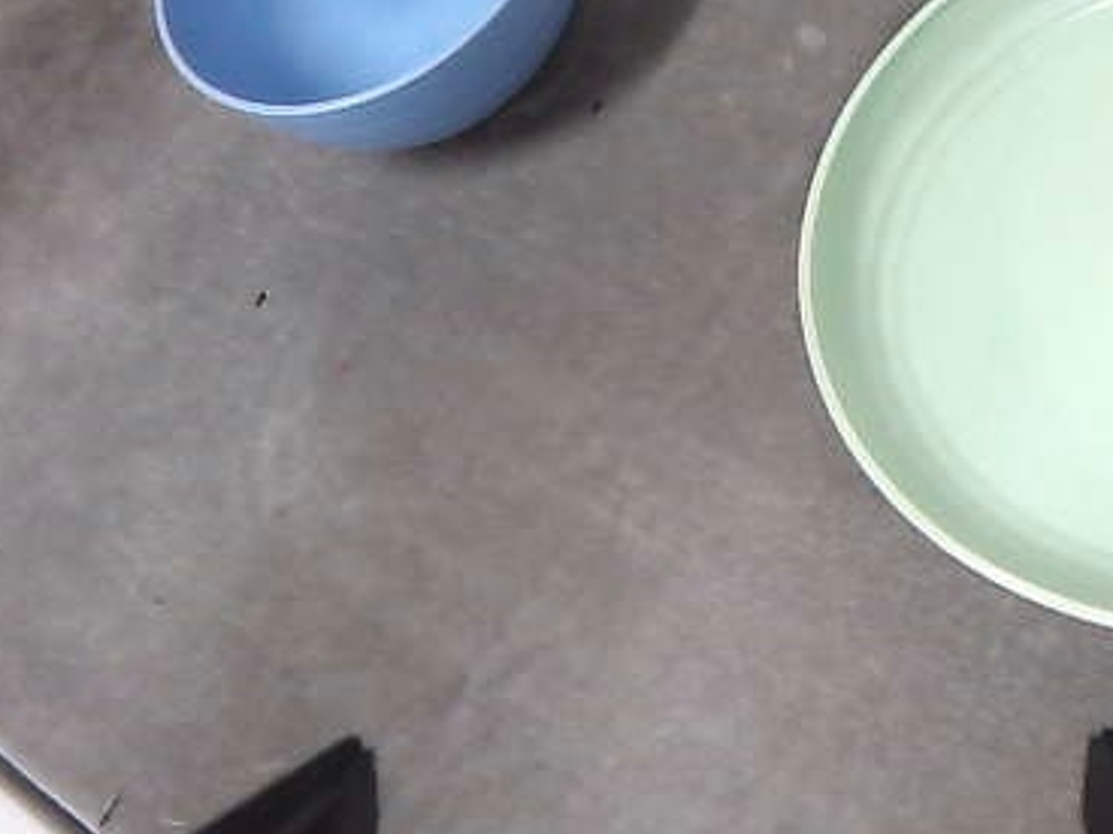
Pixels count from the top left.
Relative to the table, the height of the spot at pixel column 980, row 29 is 0.7 inches.
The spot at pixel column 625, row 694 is 0.0 inches above the table.
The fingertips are 7.9 inches off the table.
